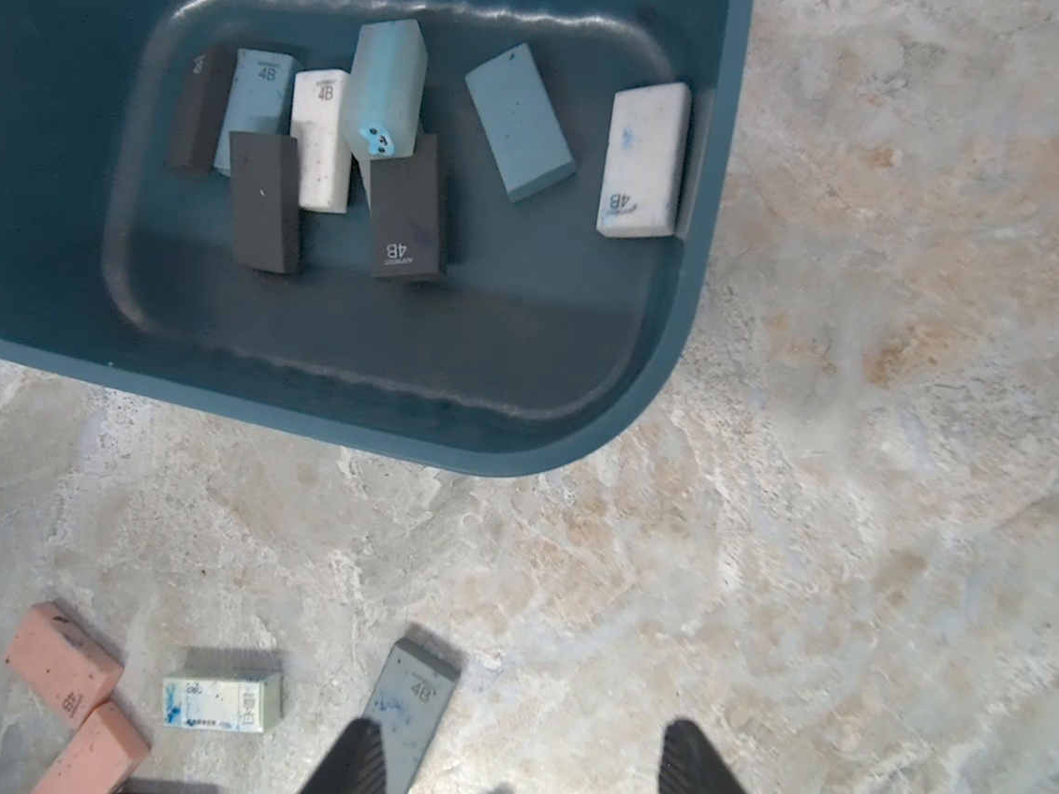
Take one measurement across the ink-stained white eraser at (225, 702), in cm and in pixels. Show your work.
Actual span ≈ 4.4 cm
Edge pixels: (164, 702), (282, 702)
Span in pixels = 282 - 164 = 118 px
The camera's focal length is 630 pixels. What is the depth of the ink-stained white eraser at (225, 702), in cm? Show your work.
Distance = focal length * actual span / span in pixels = 630 * 4.4 / 118 = 23.5 cm
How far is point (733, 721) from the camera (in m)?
0.20
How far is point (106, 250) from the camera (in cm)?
25.3
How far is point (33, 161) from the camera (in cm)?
22.8
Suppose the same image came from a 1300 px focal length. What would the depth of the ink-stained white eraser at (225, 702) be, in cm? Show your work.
Distance = focal length * actual span / span in pixels = 1300 * 4.4 / 118 = 48.5 cm
